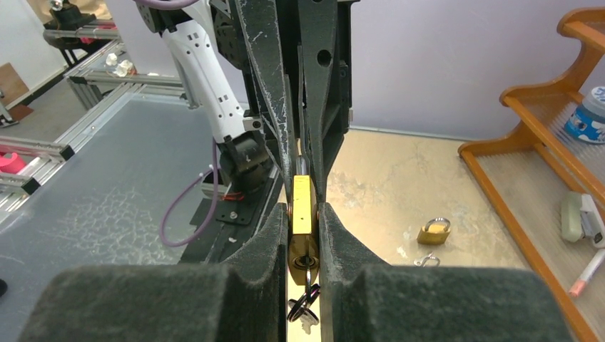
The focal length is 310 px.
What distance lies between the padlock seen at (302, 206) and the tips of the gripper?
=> 30 mm
